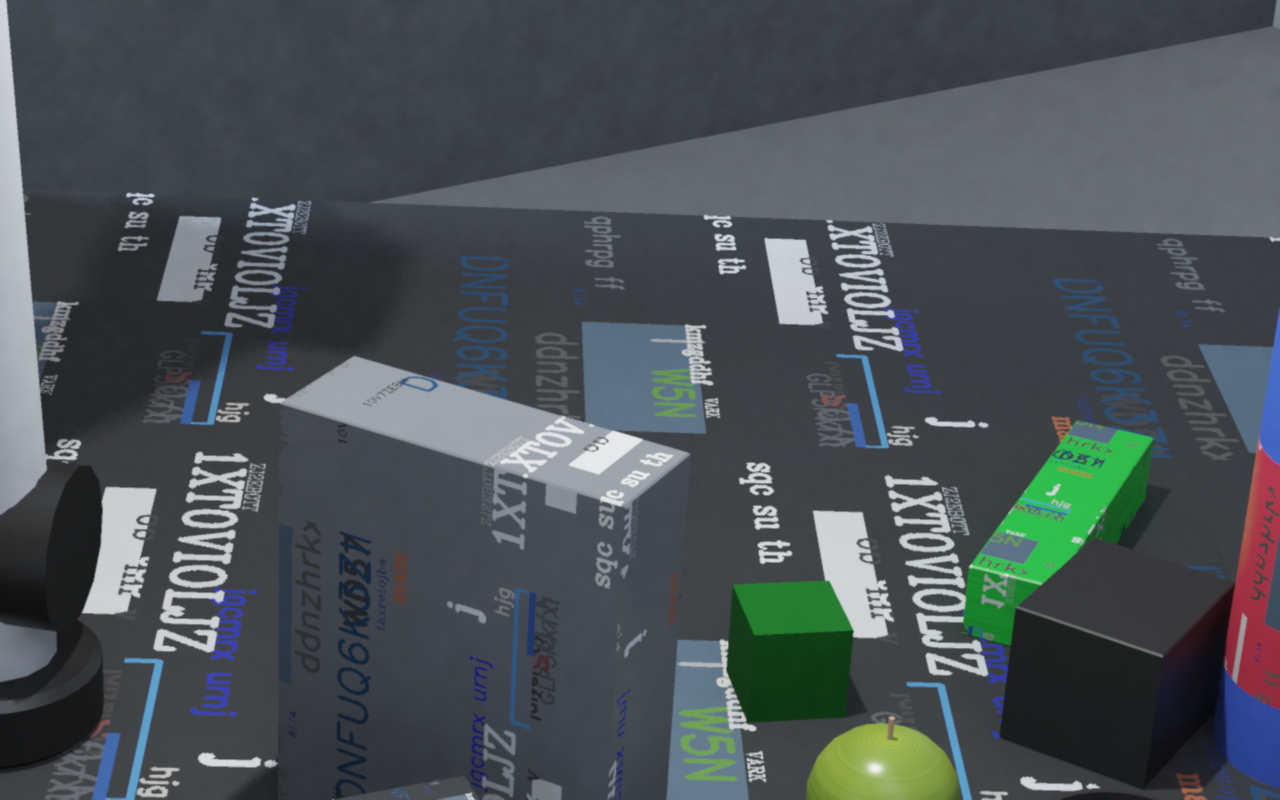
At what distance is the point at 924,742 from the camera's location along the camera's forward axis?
4.263 ft

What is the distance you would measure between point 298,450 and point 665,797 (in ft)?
0.712

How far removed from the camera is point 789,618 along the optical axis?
1.412m

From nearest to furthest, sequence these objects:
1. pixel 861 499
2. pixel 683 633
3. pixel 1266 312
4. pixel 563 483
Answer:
pixel 563 483 < pixel 683 633 < pixel 861 499 < pixel 1266 312

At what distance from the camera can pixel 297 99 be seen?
3.849 metres

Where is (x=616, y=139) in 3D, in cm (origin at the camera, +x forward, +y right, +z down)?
(417.1, -3.2, -35.7)

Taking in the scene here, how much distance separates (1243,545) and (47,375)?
0.693m

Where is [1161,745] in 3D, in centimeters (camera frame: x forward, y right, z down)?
(138.8, 23.8, 15.8)

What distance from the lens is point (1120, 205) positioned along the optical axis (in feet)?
13.492

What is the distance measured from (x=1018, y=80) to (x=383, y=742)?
11.101 feet

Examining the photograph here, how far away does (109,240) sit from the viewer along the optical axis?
74.24 inches

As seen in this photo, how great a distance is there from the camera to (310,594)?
1279mm

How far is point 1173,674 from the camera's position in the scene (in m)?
1.373

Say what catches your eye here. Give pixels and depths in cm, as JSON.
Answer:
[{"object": "box", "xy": [1116, 661], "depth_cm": 136.7}]

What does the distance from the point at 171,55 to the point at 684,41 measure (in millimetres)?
781

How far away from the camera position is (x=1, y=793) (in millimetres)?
1330

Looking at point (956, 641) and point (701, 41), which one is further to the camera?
point (701, 41)

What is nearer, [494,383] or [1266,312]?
[494,383]
